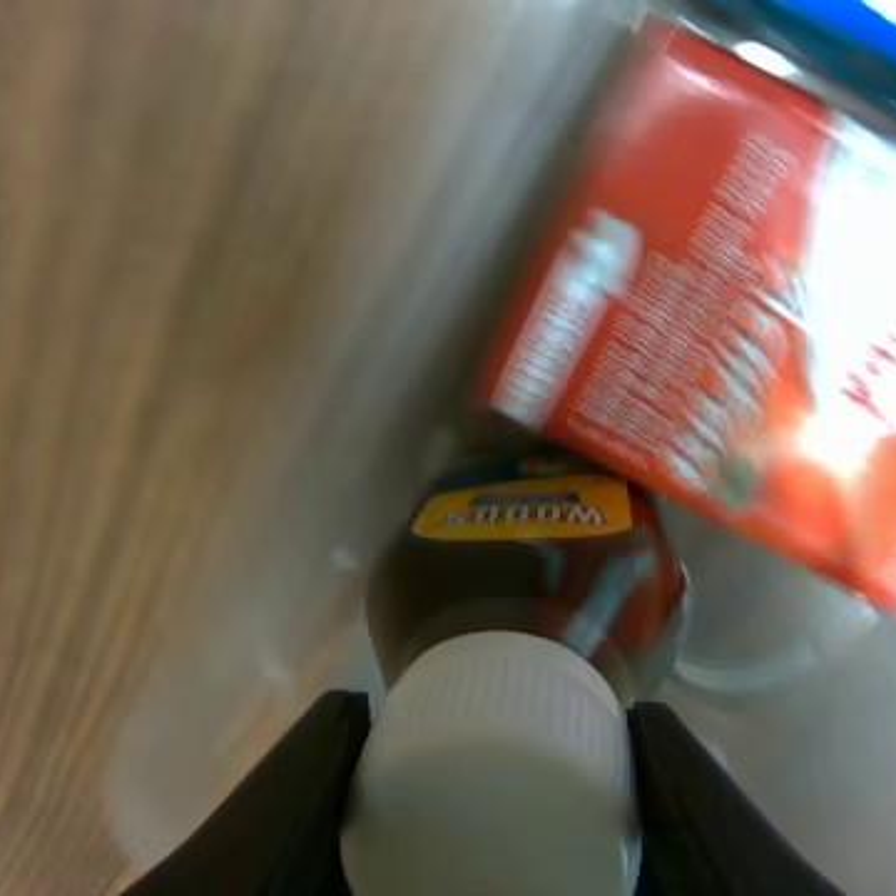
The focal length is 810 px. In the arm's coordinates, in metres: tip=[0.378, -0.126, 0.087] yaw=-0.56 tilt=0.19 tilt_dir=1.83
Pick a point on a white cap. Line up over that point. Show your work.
White cap: at (494, 745)
Where the gripper would land: (483, 736)
Offset right in the picture ~ 0.004 m
Offset up in the picture ~ 0.013 m
Picture right, in the arm's axes = (cos(yaw), sin(yaw)) = (cos(-0.56), sin(-0.56)) = (0.847, -0.531)
Picture up, in the arm's axes = (-sin(yaw), cos(yaw)) = (0.531, 0.847)
Move = offset right * picture right + offset up * picture up = 0.004 * (0.847, -0.531) + 0.013 * (0.531, 0.847) = (0.010, 0.009) m
New position = tip + move = (0.378, -0.126) + (0.010, 0.009) = (0.388, -0.117) m
Length of the move = sqrt(0.010**2 + 0.009**2) = 0.013 m
Lined up before moving (within 0.02 m)? 0.013 < 0.02, so yes
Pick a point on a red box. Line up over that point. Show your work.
Red box: at (815, 349)
Where the gripper would land: (483, 736)
Offset right in the picture ~ 0.046 m
Offset up in the picture ~ 0.036 m
Picture right, in the arm's axes = (cos(yaw), sin(yaw)) = (cos(-0.56), sin(-0.56)) = (0.847, -0.531)
Picture up, in the arm's axes = (-sin(yaw), cos(yaw)) = (0.531, 0.847)
Move = offset right * picture right + offset up * picture up = 0.046 * (0.847, -0.531) + 0.036 * (0.531, 0.847) = (0.058, 0.006) m
New position = tip + move = (0.378, -0.126) + (0.058, 0.006) = (0.436, -0.120) m
Length of the move = sqrt(0.058**2 + 0.006**2) = 0.058 m
Lined up before moving (within 0.02 m)? 0.058 >= 0.02, so no
